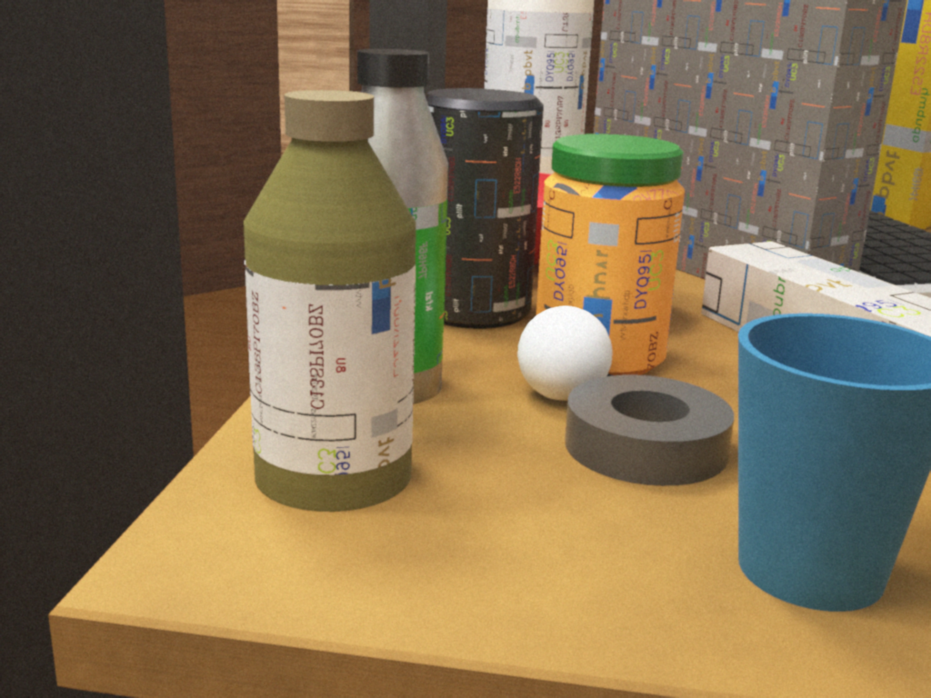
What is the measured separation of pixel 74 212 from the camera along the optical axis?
95.3 cm

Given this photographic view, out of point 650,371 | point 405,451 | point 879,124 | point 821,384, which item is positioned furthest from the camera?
point 879,124

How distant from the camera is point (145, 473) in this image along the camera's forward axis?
1.15 metres

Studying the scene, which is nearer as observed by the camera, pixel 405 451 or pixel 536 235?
pixel 405 451

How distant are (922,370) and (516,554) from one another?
14.3 centimetres

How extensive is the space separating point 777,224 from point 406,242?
13.05 inches

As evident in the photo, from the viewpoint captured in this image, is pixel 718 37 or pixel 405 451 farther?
pixel 718 37

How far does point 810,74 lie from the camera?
567 millimetres

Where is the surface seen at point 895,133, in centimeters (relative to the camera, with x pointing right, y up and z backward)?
(34.5, 17.3, -81.1)

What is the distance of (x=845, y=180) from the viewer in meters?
0.59

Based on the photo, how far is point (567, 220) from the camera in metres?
0.47

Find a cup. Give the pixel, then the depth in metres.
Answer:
(829, 453), 0.292 metres

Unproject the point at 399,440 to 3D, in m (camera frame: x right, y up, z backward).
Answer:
(-0.024, -0.033, -0.369)

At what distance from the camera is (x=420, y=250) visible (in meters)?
0.43

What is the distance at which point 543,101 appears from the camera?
83.2 cm

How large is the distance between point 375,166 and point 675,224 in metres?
0.18

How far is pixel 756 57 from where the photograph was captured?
0.60 meters

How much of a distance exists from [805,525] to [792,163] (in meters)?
0.34
